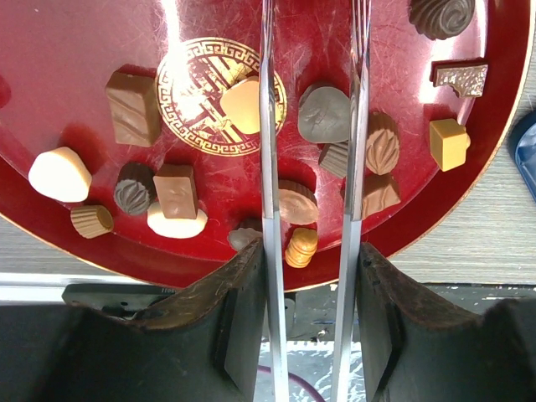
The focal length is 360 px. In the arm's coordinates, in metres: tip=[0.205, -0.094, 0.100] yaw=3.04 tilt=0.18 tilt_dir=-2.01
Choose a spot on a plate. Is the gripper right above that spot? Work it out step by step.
Plate: at (45, 49)
Spot straight below the gripper: (302, 138)
Gap right in the image ~ -0.124 m
Gap up in the image ~ 0.054 m
Image right, in the arm's axes = (cos(yaw), sin(yaw)) = (cos(3.04), sin(3.04)) = (-0.995, 0.101)
Image up, in the arm's axes = (-sin(yaw), cos(yaw)) = (-0.101, -0.995)
Move = gap right * image right + gap up * image up = -0.124 * (-0.995, 0.101) + 0.054 * (-0.101, -0.995) = (0.118, -0.066) m
Goal = tip + move = (0.205, -0.094) + (0.118, -0.066) = (0.323, -0.160) m
Distance to move = sqrt(0.118**2 + (-0.066)**2) = 0.135 m
Lined up (within 0.02 m)? 0.135 >= 0.02, so no
